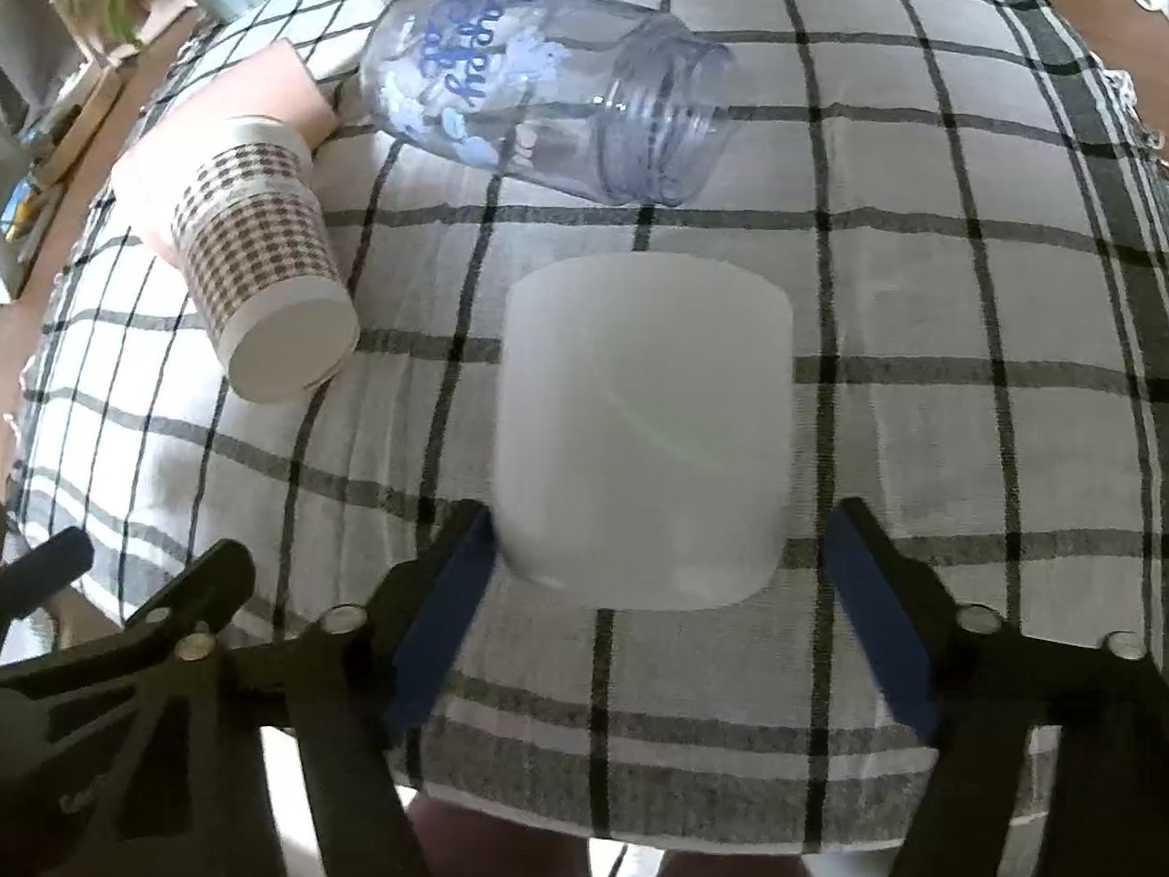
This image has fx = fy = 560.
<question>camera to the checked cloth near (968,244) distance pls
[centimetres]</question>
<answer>16.7</answer>
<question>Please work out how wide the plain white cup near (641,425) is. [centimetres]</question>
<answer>5.9</answer>
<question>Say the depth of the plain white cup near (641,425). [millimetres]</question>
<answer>95</answer>
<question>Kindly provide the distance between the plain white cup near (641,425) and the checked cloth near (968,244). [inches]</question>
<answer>5.5</answer>
